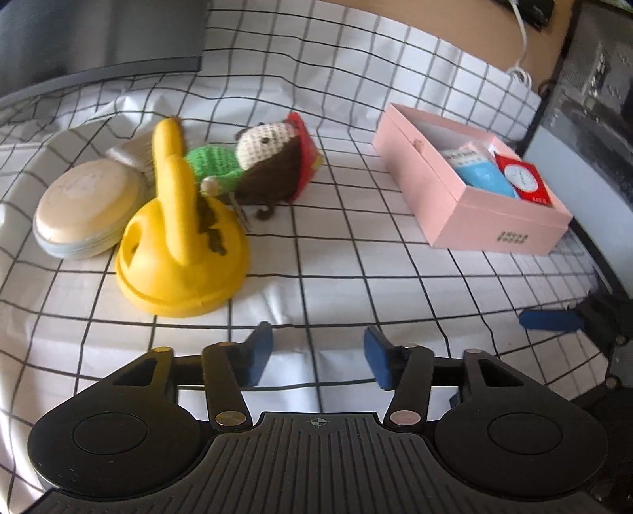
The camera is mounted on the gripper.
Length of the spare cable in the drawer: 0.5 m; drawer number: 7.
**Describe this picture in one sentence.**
A robot gripper with blue-tipped fingers faces a white cloth with dark grid lines, on which sit a yellow object with a raised handle-like part, a knitted doll, a round beige item and an open pink box.

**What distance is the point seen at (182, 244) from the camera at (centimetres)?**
Around 13.5 cm.

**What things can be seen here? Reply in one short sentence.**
There is a yellow object, a knitted doll, a round beige item, a pink box with packets in it, a checked cloth and a black gripper.

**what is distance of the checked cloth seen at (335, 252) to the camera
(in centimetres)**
Around 22.5 cm.

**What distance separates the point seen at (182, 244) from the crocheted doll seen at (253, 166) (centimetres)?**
Around 9.6 cm.

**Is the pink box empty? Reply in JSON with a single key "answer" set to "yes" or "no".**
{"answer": "no"}

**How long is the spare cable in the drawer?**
0.5 m

